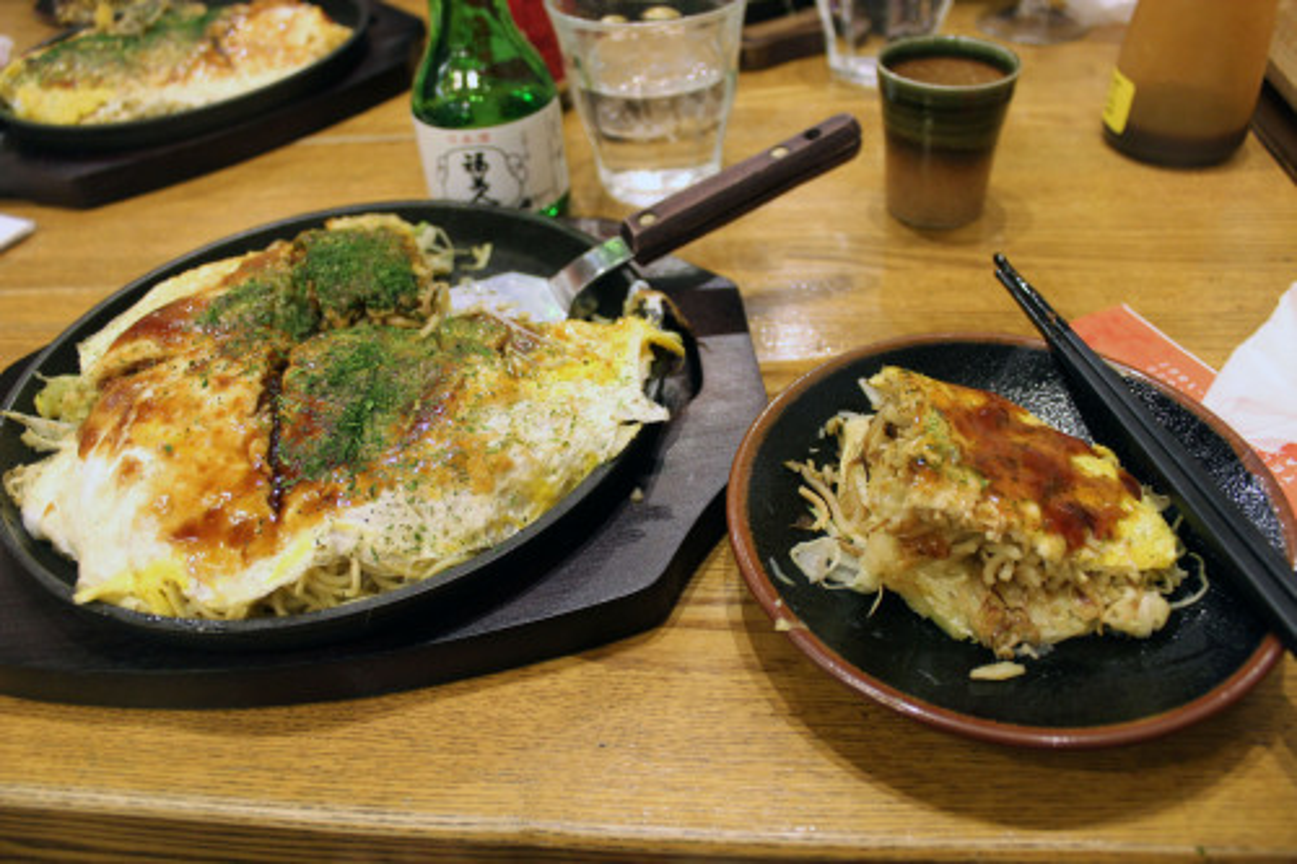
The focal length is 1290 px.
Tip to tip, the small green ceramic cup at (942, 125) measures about 0.08m.
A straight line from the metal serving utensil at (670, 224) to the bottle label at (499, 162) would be 0.09m long.
